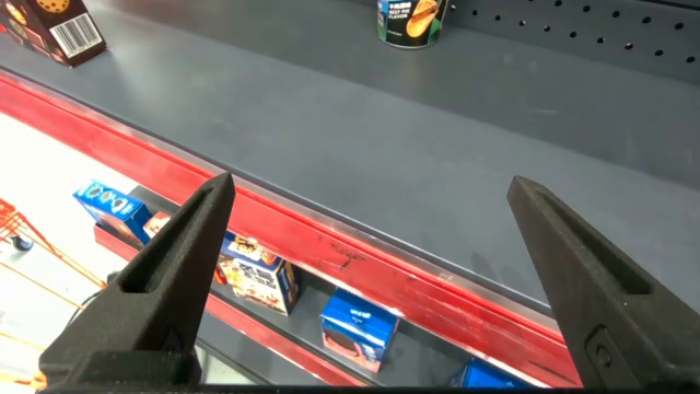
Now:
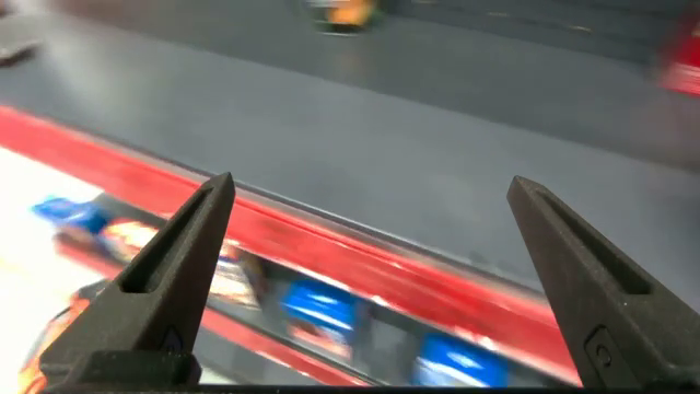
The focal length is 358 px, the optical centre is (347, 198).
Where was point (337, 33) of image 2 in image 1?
[400, 45]
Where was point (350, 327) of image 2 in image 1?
[382, 343]
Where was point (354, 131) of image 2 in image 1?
[416, 150]
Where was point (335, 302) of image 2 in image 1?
[368, 316]
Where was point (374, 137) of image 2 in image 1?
[437, 158]
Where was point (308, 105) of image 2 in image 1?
[369, 119]
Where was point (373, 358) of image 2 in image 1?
[402, 375]
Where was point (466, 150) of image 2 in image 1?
[534, 178]
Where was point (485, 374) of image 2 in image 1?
out of view
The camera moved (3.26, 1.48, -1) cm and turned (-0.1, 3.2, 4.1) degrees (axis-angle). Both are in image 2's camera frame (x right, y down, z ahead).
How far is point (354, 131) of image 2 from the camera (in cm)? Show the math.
Same point in image 1: (416, 150)
Lens distortion: small
With the camera's turn undone = (416, 150) rotated by (0.1, -3.2, -4.1) degrees = (392, 146)
Parallax in x = 392 - 354 = 38 px
Pixels from centre = 392 - 347 = 45 px
Depth = (focal length · move right - pixels from centre · move ahead) / parallax = (358 · 3.26 - 45 · (-1)) / 38 = (1167.08 - (-45)) / 38 = 1212.08 / 38 = 31.9 cm
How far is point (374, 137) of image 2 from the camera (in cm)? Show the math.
Same point in image 1: (437, 158)
Lens distortion: small
With the camera's turn undone = (437, 158) rotated by (0.1, -3.2, -4.1) degrees = (413, 152)
Parallax in x = 413 - 374 = 39 px
Pixels from centre = 413 - 347 = 66 px
Depth = (focal length · move right - pixels from centre · move ahead) / parallax = (358 · 3.26 - 66 · (-1)) / 39 = (1167.08 - (-66)) / 39 = 1233.08 / 39 = 31.6 cm
